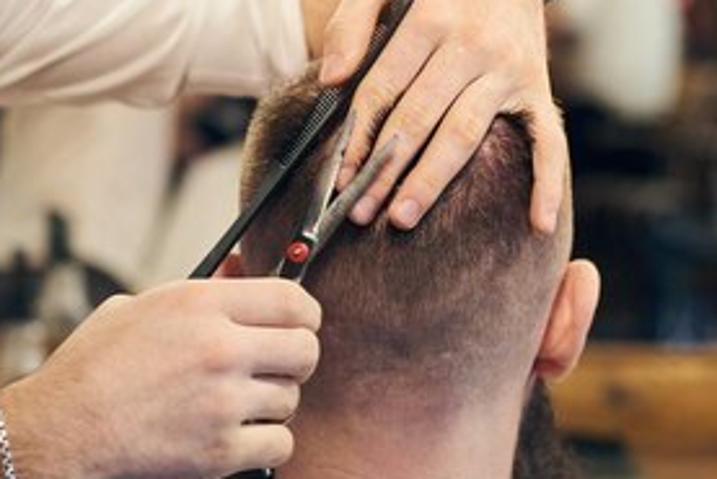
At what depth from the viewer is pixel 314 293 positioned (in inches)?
55.7

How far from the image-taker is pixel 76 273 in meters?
3.16

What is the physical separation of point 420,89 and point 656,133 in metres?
6.31

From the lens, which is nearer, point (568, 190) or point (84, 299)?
point (568, 190)

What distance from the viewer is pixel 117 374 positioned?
1156 millimetres

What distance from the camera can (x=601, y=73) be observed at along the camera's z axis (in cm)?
696

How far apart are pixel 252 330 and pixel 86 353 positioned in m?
0.11

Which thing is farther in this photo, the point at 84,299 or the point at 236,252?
the point at 84,299

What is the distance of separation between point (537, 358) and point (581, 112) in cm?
535

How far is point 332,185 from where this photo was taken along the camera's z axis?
1.33 meters

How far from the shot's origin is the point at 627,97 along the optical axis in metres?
6.93

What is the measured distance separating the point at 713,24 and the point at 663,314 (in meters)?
8.09

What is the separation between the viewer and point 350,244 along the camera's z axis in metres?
1.40

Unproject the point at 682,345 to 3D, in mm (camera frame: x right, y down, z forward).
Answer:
(598, 196, 3314)

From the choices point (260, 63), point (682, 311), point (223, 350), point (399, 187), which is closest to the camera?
point (223, 350)

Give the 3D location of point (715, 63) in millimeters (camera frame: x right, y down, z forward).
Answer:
(2468, -1215, 12283)

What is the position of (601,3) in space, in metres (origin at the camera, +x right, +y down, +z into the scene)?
(0.94, -0.91, 6.83)

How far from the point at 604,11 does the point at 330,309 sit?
5593 millimetres

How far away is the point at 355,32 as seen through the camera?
143 cm

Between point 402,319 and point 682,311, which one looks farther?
point 682,311

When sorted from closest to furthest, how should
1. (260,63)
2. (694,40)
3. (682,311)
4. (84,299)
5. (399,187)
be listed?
(399,187)
(260,63)
(84,299)
(682,311)
(694,40)

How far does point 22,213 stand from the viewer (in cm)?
322

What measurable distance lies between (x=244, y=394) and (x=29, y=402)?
0.15 meters
